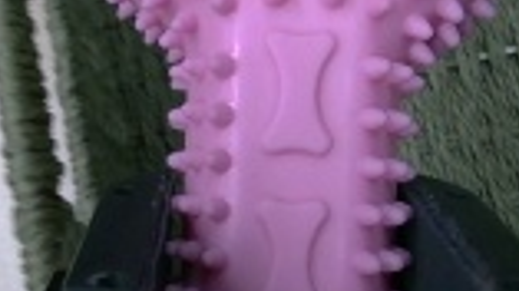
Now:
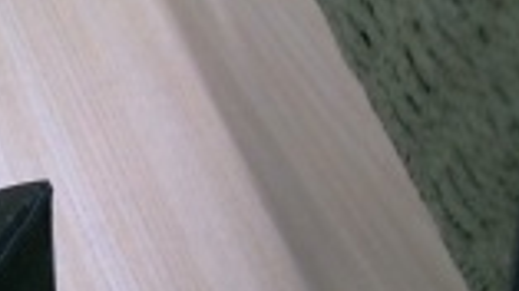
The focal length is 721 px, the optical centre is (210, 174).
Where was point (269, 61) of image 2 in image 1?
out of view
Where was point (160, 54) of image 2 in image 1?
out of view
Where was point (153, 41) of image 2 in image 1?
out of view
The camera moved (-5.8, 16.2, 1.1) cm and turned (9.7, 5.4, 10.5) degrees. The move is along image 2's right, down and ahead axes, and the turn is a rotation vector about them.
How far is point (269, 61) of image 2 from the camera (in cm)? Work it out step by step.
Match in image 1: out of view, so can't triangulate
Depth ≈ 22.2 cm
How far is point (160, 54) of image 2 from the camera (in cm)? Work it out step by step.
Match in image 1: out of view, so can't triangulate
Depth ≈ 22.6 cm
